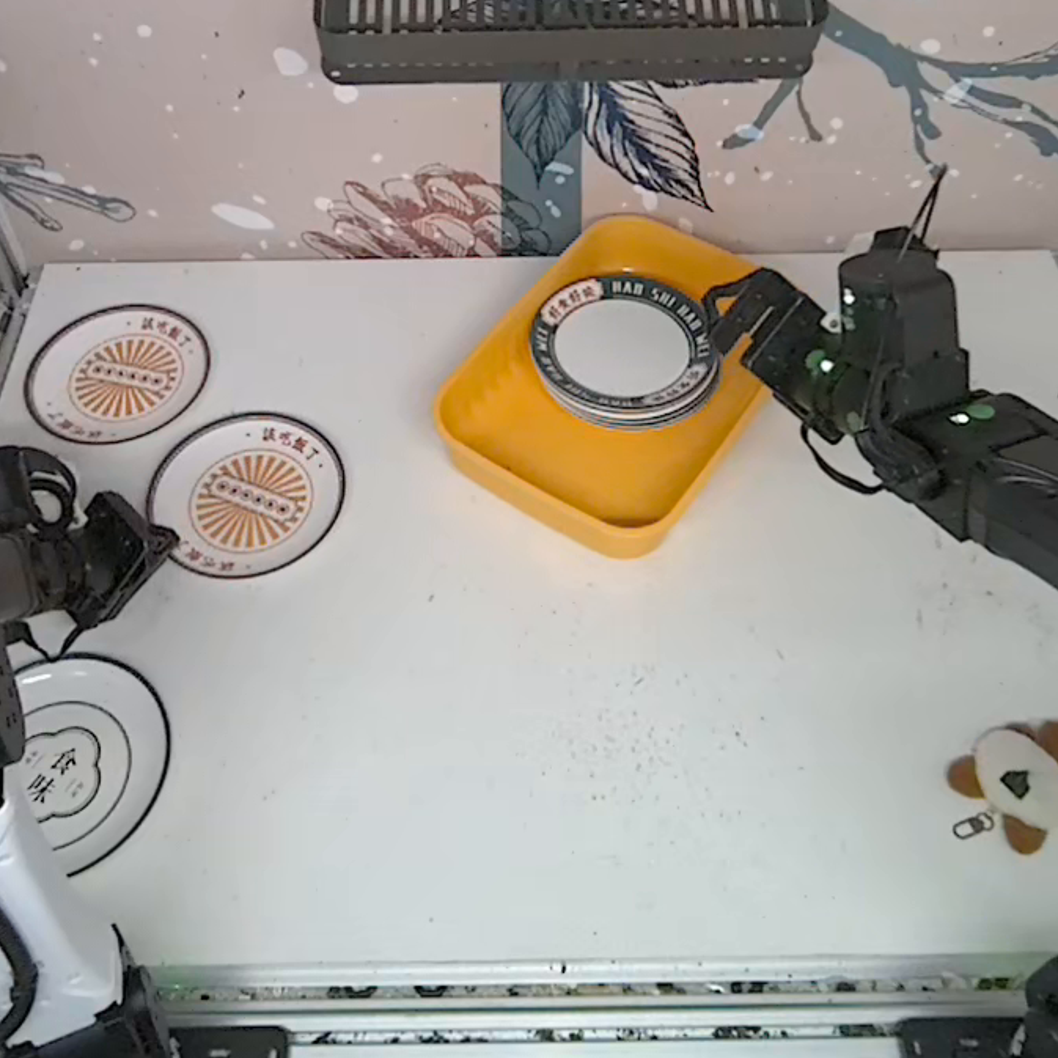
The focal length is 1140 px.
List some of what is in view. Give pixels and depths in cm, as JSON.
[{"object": "green rim plate", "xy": [604, 415], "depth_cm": 105.1}, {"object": "brown white plush toy", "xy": [1027, 775], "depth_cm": 84.5}]
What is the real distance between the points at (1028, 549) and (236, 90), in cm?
82.0
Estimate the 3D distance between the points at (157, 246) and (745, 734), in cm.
78.2
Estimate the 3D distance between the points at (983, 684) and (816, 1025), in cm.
30.1
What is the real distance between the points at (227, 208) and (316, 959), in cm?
73.2
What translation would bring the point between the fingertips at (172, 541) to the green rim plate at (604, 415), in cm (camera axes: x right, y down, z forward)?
38.6, -11.0, 3.9
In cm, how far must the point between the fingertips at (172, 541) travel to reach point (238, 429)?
12.6
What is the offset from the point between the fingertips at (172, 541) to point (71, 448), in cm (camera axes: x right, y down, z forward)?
-11.1, -7.8, 5.9
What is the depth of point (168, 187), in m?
1.192
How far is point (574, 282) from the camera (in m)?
1.150
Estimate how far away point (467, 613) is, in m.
0.970
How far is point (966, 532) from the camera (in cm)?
63.1
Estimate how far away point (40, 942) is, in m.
0.593
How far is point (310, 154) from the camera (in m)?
1.171
